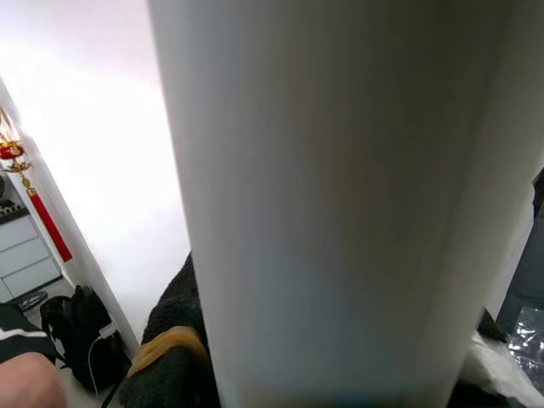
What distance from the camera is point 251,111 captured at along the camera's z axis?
5.4 centimetres

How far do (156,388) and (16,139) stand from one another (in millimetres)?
1268

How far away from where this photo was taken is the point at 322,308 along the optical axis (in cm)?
6.1

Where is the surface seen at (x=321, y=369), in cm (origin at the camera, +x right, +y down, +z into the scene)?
(1.0, 3.3, 6.6)

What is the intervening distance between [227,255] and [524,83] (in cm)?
5.5

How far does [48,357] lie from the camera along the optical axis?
0.63m

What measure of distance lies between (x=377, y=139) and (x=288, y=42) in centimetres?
1.9

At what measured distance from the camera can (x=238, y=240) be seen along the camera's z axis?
0.06 meters

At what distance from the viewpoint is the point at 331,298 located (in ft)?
0.20

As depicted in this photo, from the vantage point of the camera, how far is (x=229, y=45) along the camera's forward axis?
5.2 centimetres

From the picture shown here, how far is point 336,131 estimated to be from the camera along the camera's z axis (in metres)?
0.05

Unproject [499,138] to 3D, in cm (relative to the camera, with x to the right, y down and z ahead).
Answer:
(3.5, -0.9, 5.3)

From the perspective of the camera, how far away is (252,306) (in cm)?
6.4

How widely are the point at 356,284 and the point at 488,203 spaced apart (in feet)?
0.08

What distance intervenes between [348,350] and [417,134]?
0.04 m

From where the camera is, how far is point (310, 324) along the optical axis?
63 mm

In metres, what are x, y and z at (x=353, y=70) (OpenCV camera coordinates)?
(0.012, -0.018, 0.049)

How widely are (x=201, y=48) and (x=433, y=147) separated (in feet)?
0.13
